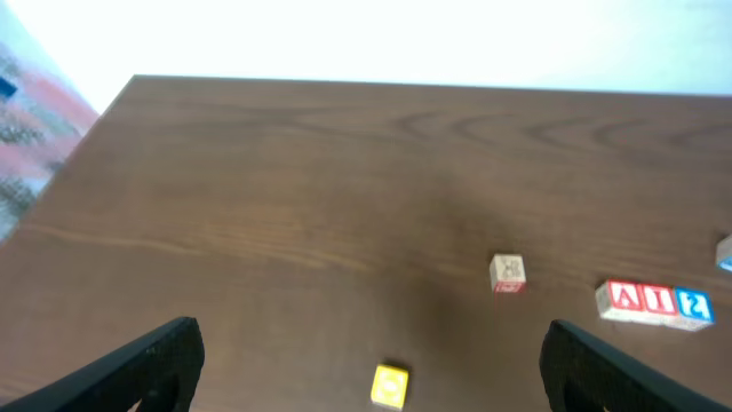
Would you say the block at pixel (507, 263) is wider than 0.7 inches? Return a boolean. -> True
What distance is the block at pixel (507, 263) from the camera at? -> Around 40.4 centimeters
